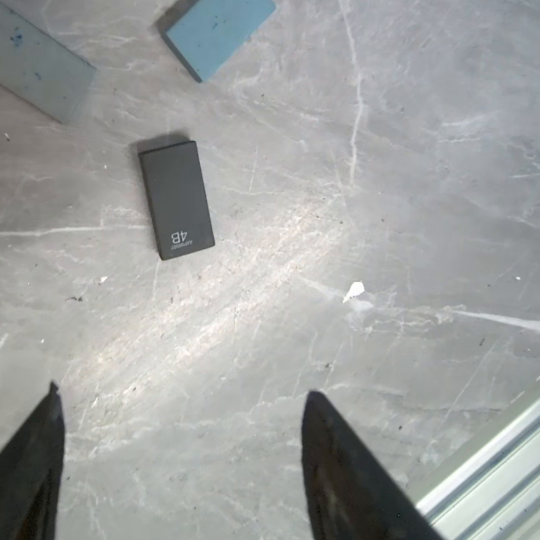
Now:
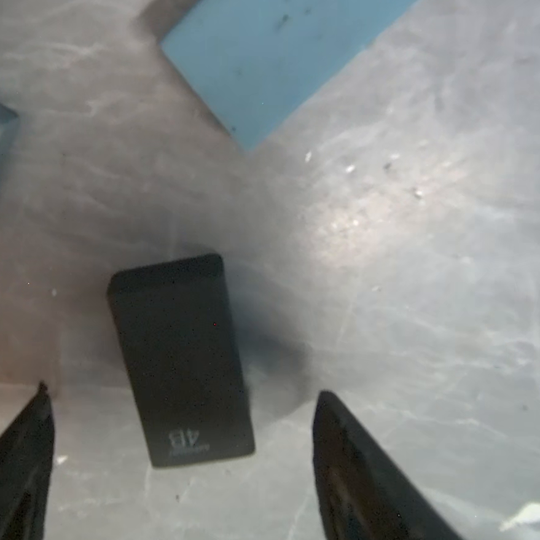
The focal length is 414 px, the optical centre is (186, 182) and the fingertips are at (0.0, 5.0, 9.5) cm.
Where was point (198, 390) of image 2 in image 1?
[187, 210]
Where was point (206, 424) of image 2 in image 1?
[190, 228]
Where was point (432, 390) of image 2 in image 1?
[295, 214]
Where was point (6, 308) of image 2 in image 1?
[78, 177]
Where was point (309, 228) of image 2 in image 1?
[231, 126]
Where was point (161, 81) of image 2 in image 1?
[161, 54]
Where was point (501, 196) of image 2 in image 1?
[311, 109]
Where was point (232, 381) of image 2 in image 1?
[202, 200]
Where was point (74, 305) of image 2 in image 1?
[116, 174]
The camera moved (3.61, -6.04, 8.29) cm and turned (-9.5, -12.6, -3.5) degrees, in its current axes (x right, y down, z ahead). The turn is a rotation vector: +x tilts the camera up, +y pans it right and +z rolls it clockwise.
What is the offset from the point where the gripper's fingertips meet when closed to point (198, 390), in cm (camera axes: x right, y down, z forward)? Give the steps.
Match in image 1: (187, 210)
Lens distortion: small
With the camera's turn undone = (187, 210) rotated by (9.5, 12.6, 3.5) degrees = (280, 144)
Shift in y = 144 − 390 = -246 px
Pixels from centre = 144 − 182 = -38 px
Depth = (focal length × move down − pixels from centre × move ahead) / shift = (414 × (-6.04) − (-38) × 8.29) / (-246) = (-2500.56 − (-315.02)) / (-246) = -2185.54 / (-246) = 8.9 cm
Right of the camera ≈ 0.3 cm
Down from the camera ≈ 4.2 cm
Offset = (right, down, depth) − fingertips = (0.3, 4.2, 8.9) − (0.0, 5.0, 9.5) = (0.3, -0.8, -0.6) cm
Is that point where the fingertips would close? maybe
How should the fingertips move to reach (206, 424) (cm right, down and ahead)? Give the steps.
Match in image 1: (190, 228)
Lens distortion: small
With the camera's turn undone = (190, 228) rotated by (9.5, 12.6, 3.5) degrees = (282, 162)
Shift in y = 162 − 424 = -262 px
Pixels from centre = 162 − 182 = -20 px
Depth = (focal length × move down − pixels from centre × move ahead) / shift = (414 × (-6.04) − (-20) × 8.29) / (-262) = (-2500.56 − (-165.8)) / (-262) = -2334.76 / (-262) = 8.9 cm
Right of the camera ≈ 0.4 cm
Down from the camera ≈ 4.9 cm
Offset = (right, down, depth) − fingertips = (0.4, 4.9, 8.9) − (0.0, 5.0, 9.5) = (0.4, -0.1, -0.6) cm
Is that point where the fingertips would close? yes
